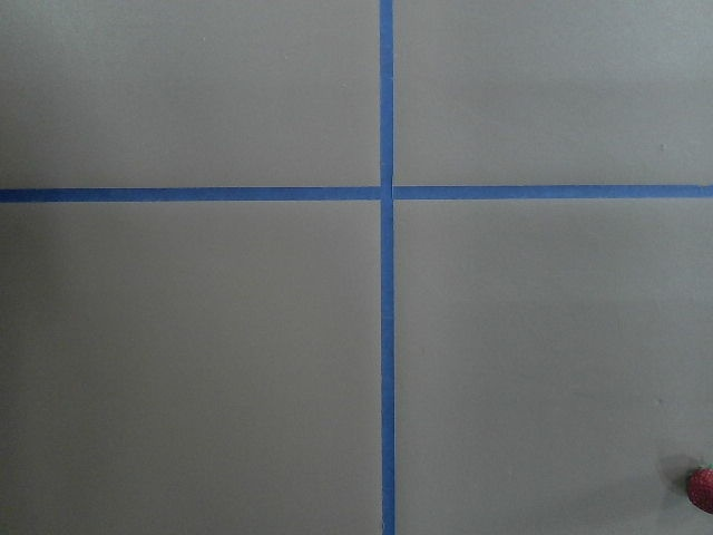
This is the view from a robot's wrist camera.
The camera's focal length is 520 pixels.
Estimate the true distance between pixel <515, 309> and pixel <115, 246>. Measure in cm. Answer in a sentence.
=> distance from pixel <515, 309> to pixel <115, 246> is roughly 30.1 centimeters
Does pixel <115, 246> sit beyond the 90 centimeters mark from the camera?
=> no
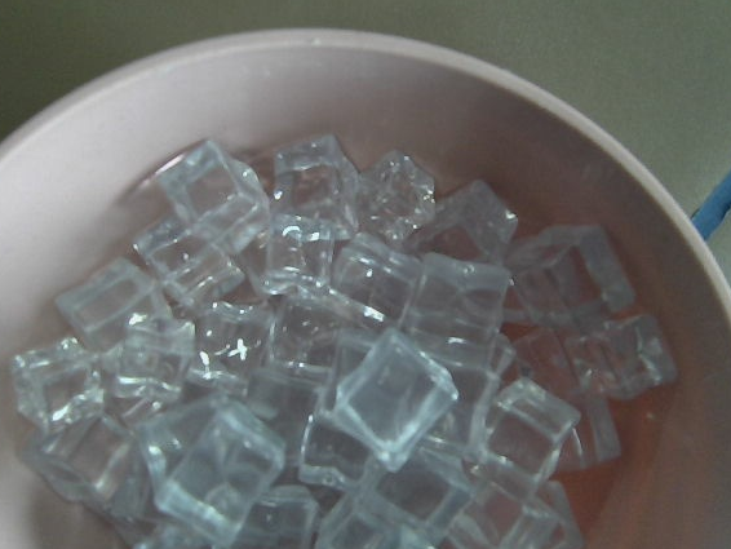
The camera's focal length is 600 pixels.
Estimate the true distance between pixel <432, 36> and pixel <71, 494>. Measure in cm. Answer in a sentence.
=> distance from pixel <432, 36> to pixel <71, 494> is roughly 19.6 centimeters
Does pixel <242, 198> sit beyond the 9.6 centimeters mark from the camera?
=> yes
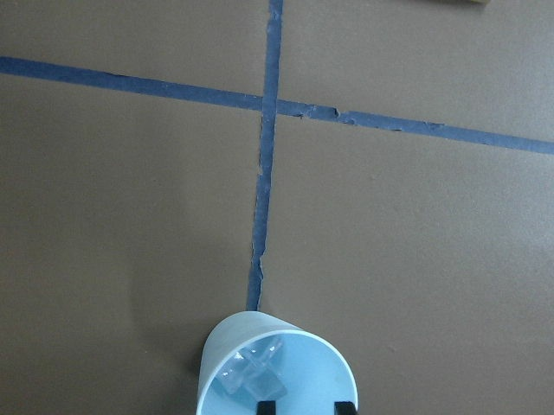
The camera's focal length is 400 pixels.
Estimate the true distance between pixel <248, 394> and pixel <38, 155>. Measure in cm. Answer in a sentence.
=> distance from pixel <248, 394> to pixel <38, 155> is roughly 19.2 centimeters
Does pixel <248, 394> sit beyond the 10 centimeters mark from the camera?
=> yes
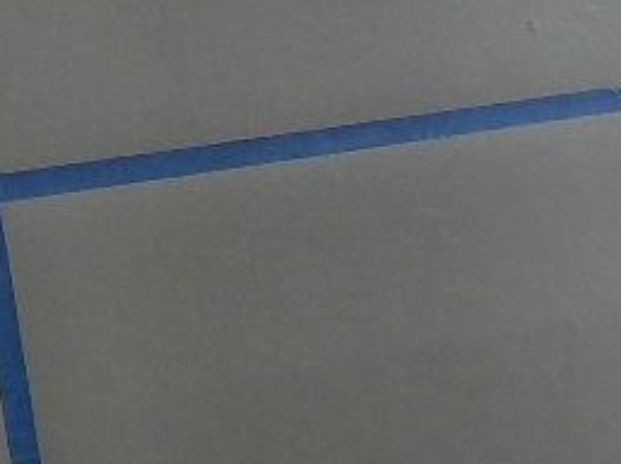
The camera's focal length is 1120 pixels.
Estimate the true distance between pixel <138, 364> and pixel <472, 234>. Measure in cm. Answer in a sentence.
=> distance from pixel <138, 364> to pixel <472, 234> is roughly 13.0 centimeters
Does pixel <278, 70> sit beyond the 20 centimeters mark from the camera?
=> yes
